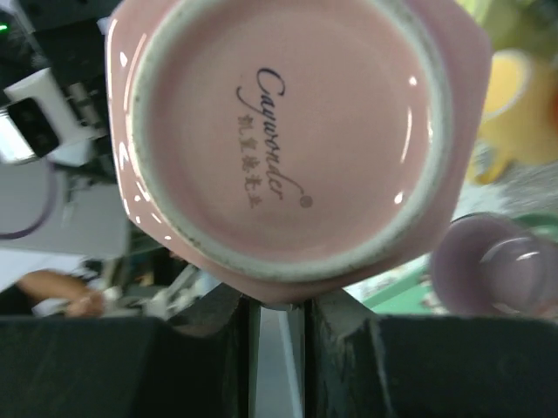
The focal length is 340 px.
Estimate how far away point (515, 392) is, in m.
0.029
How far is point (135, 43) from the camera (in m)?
0.073
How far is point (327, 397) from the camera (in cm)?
6.1
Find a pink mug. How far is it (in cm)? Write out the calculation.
Location: (293, 135)
Endpoints: (114, 151), (470, 151)
Span in pixels = 470 - 114 = 356 px
Actual span: about 8.4 cm
Distance = focal length * actual span / span in pixels = 340 * 8.4 / 356 = 8.0 cm
